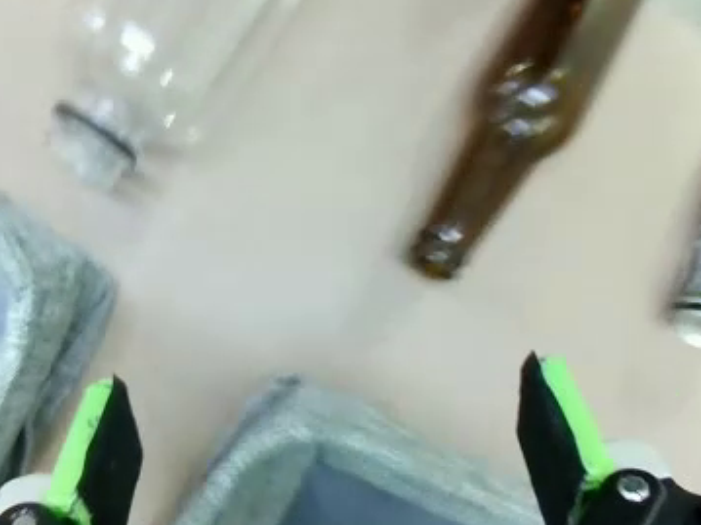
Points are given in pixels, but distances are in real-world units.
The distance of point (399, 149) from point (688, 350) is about 8 in.
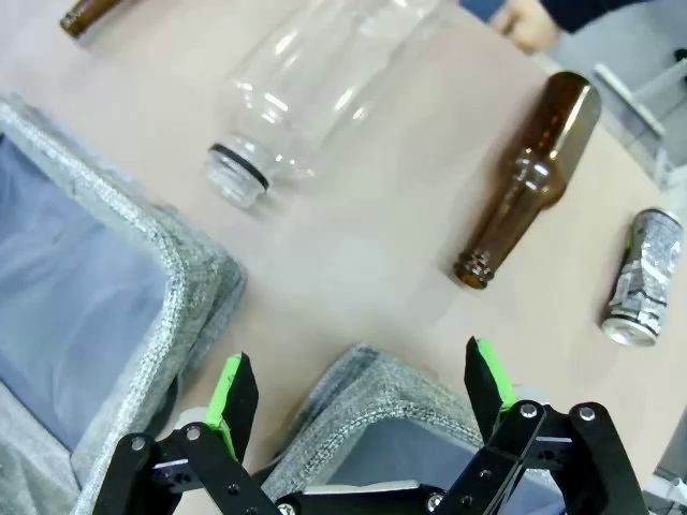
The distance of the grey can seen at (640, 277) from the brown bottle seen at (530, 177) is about 5 in.
